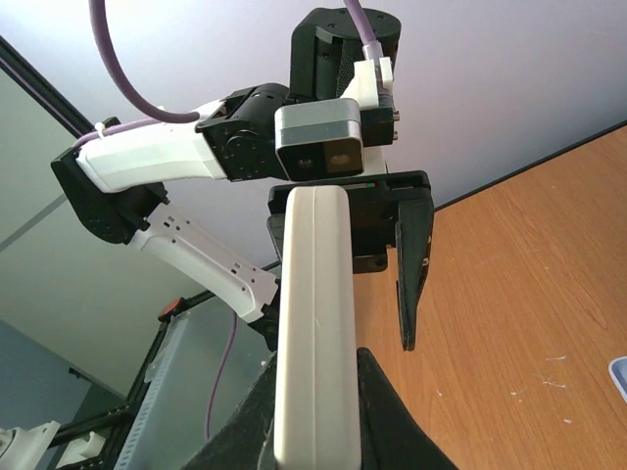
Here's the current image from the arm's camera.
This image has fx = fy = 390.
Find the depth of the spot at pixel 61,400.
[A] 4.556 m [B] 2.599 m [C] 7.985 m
[B]
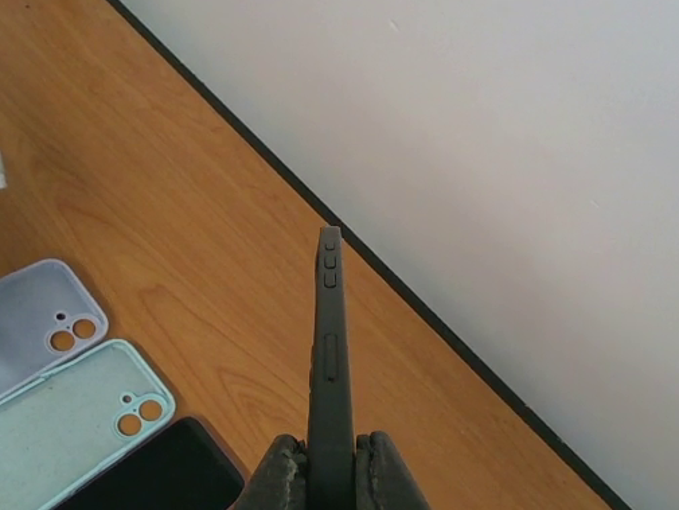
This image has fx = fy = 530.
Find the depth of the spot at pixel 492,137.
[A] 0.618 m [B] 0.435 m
[B]
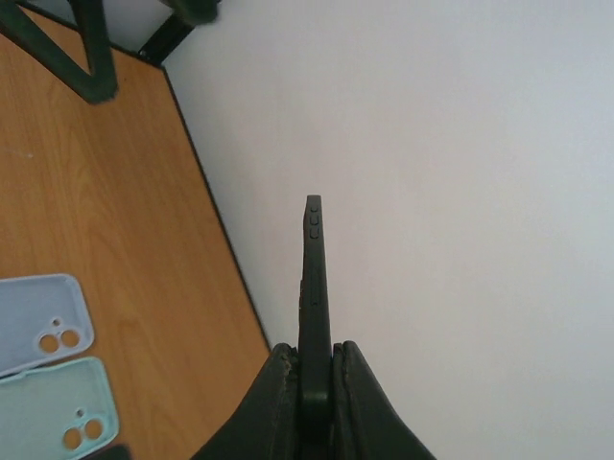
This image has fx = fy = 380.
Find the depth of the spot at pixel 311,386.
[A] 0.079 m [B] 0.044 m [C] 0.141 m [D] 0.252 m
[A]
